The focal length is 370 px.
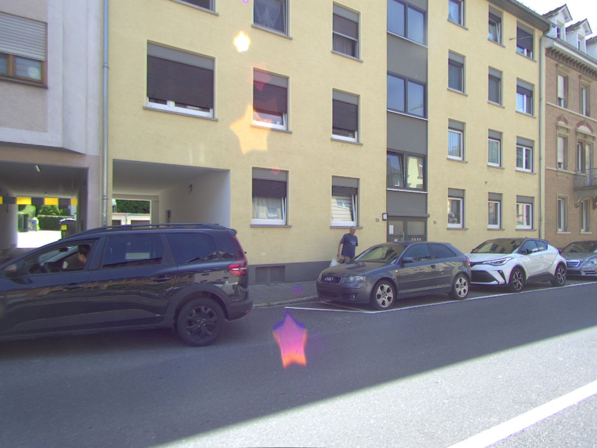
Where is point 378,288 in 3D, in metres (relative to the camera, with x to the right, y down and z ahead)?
(1.67, 1.29, 7.74)

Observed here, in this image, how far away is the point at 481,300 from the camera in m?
8.37

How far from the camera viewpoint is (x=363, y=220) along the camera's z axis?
12.9 metres

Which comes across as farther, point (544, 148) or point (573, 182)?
point (573, 182)

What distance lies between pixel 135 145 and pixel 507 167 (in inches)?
661

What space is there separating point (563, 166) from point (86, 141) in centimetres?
2352

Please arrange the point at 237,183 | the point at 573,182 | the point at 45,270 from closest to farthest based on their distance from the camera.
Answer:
the point at 45,270 < the point at 237,183 < the point at 573,182

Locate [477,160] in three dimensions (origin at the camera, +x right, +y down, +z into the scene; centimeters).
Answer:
(795, -272, 1666)

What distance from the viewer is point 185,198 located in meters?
13.5

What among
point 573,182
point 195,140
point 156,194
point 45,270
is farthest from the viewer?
point 573,182

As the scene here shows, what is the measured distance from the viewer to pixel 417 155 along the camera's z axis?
1501cm

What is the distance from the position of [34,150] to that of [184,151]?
10.6 ft

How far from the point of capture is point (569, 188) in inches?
848

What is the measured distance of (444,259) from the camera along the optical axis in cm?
890

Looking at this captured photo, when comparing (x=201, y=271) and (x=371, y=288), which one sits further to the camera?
(x=371, y=288)

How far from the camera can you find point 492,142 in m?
17.8

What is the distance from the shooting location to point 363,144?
12929mm

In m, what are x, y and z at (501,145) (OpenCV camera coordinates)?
(9.57, -3.57, 17.71)

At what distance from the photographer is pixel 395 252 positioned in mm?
8341

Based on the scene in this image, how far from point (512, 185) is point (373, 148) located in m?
9.35

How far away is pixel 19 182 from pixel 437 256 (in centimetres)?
1541

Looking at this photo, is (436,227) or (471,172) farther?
(471,172)

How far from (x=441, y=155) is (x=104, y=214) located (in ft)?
41.6
